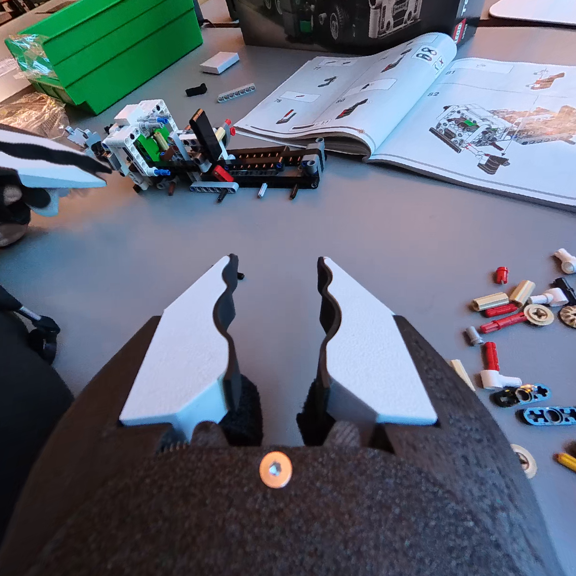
Question: Judge whether point x=450, y=314 lies more than 0.23m away from the camera.
(A) No
(B) Yes
Answer: A

Question: Is point x=538, y=498 in excess of 0.056m from the lens?
(A) No
(B) Yes
Answer: B

Question: Looking at this photo, what's the depth of point x=516, y=330?
(A) 0.023m
(B) 0.080m
(C) 0.151m
(D) 0.043m
Answer: C

Question: How much more remote from the camera is point x=394, y=299 than point x=157, y=337?
(A) 0.049m
(B) 0.091m
Answer: B

